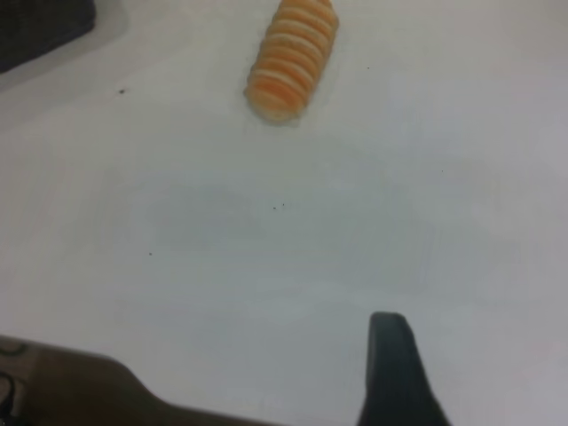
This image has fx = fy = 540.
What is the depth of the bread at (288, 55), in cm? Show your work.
Physical span ~ 6.1 cm
Edge pixels: (261, 45), (322, 69)
Span in pixels = sqrt((322 - 261)**2 + (69 - 45)**2) = 66 px
Depth = focal length * physical span / span in pixels = 540 * 6.1 / 66 = 49.9 cm
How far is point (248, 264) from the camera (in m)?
0.450
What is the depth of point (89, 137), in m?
0.500
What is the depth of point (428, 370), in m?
0.416
